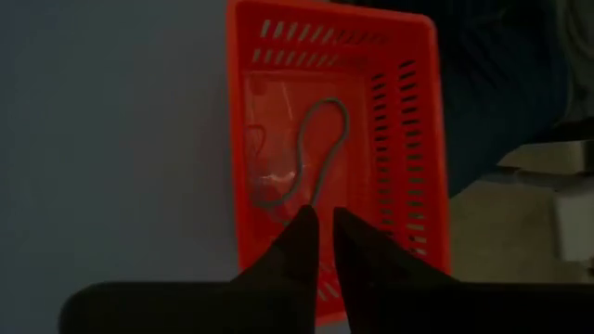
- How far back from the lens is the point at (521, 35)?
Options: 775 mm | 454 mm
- 454 mm
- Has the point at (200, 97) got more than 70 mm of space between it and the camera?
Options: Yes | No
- Yes
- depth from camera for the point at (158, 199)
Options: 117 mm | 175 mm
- 175 mm
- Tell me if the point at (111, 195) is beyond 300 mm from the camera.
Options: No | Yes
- No
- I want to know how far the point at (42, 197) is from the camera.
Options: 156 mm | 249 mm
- 156 mm
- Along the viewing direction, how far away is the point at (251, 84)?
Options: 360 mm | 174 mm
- 174 mm
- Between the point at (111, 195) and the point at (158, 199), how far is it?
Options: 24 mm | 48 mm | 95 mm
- 24 mm
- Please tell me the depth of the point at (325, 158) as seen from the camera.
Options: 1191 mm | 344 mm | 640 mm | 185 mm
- 185 mm
